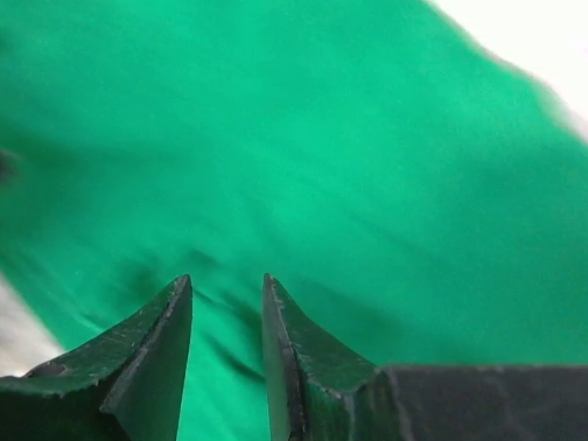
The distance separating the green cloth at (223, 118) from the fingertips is 7.0cm.
